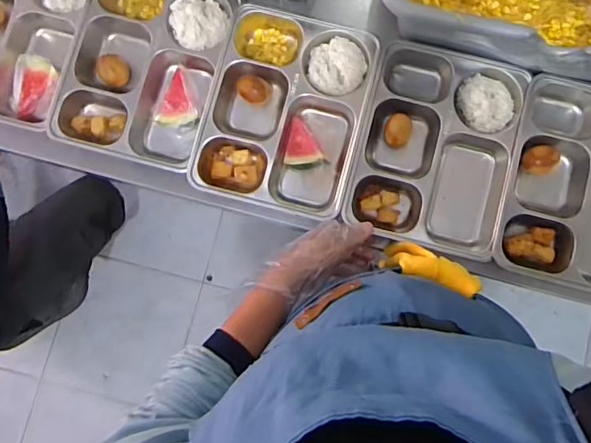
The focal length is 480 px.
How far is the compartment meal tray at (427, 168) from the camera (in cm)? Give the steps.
Edge pixels: (461, 54), (416, 242)
Actual size ≈ 28.3 cm
Size in pixels = √((461 - 416)² + (242 - 54)²) = 193 px
Distance = focal length × actual size / size in pixels = 480 × 28.3 / 193 = 70.4 cm
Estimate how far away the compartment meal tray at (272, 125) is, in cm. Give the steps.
Edge pixels: (305, 16), (256, 205)
Actual size ≈ 28.5 cm
Size in pixels = √((305 - 256)² + (205 - 16)²) = 195 px
Distance = focal length × actual size / size in pixels = 480 × 28.5 / 195 = 70.2 cm
